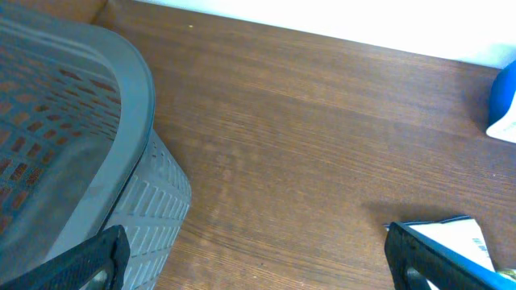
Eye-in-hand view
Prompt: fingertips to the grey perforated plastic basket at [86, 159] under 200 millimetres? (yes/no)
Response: No

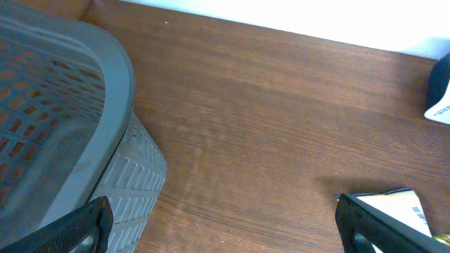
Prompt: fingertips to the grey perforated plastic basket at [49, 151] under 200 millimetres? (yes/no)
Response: No

